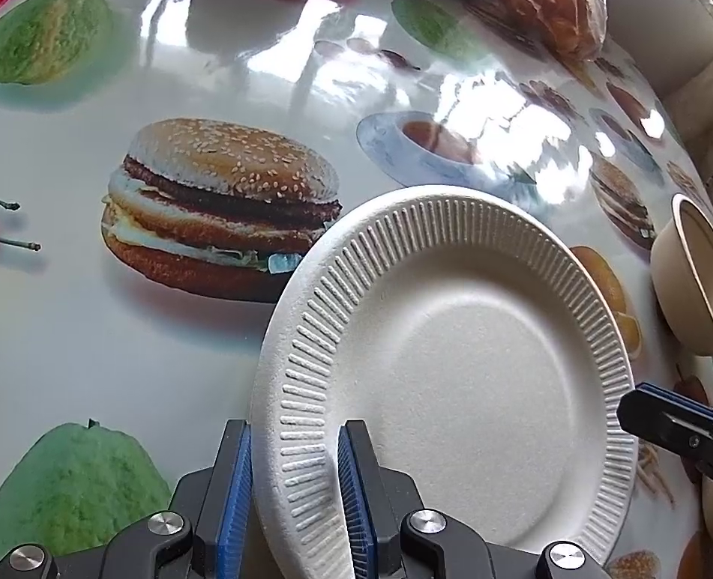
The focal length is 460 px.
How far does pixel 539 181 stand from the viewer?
27.3 cm

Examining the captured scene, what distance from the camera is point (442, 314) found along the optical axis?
164 mm

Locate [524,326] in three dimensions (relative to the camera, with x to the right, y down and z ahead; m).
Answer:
(0.069, 0.014, 0.181)

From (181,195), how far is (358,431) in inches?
4.32

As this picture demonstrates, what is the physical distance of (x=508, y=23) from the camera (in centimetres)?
40.0

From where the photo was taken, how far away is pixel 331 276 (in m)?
0.14

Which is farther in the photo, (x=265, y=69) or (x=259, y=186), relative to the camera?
(x=265, y=69)

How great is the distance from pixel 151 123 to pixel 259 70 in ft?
0.22

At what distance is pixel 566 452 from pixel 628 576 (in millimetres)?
105

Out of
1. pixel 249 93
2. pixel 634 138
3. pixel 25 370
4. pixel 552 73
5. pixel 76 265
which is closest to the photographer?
pixel 25 370

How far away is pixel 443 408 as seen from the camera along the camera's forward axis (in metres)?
0.15

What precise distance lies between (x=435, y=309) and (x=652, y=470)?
19.0 cm

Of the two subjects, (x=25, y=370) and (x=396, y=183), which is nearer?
(x=25, y=370)

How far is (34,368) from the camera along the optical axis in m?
0.12

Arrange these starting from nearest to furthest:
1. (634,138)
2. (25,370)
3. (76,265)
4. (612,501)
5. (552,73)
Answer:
(25,370) → (76,265) → (612,501) → (552,73) → (634,138)

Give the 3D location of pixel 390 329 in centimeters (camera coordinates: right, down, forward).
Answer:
(1.1, 1.3, 15.2)

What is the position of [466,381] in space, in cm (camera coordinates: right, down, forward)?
(4.0, 3.2, 16.0)

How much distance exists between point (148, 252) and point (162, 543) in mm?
108

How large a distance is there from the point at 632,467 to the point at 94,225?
242 mm

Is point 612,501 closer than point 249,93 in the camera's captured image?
Yes

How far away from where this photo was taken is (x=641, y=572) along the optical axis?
188 mm

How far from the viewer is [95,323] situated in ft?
0.43

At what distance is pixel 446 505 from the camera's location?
14.2 cm
